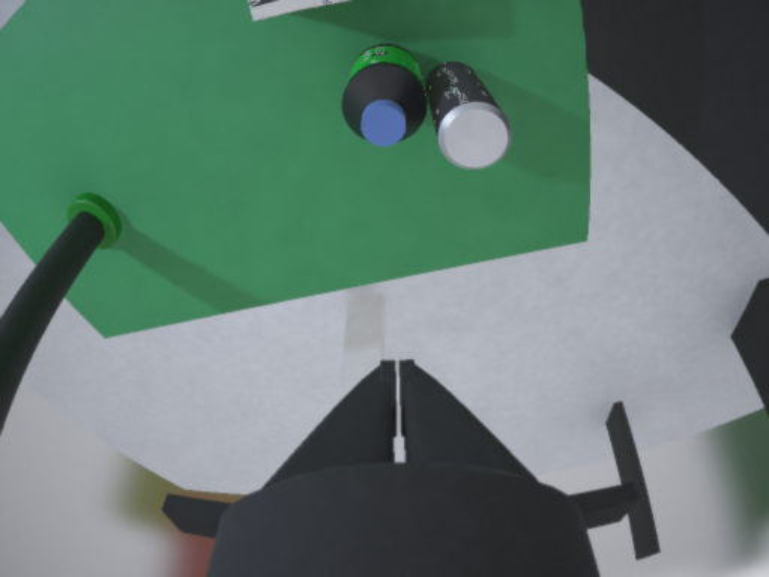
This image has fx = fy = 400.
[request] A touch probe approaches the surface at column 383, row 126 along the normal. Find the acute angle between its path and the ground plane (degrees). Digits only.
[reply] 90
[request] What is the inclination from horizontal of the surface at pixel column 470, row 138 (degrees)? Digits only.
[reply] 0
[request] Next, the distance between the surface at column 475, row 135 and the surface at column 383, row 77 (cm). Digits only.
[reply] 7.7
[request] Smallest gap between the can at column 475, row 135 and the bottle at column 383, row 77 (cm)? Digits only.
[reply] 0.6
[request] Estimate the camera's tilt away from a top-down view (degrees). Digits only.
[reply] 45
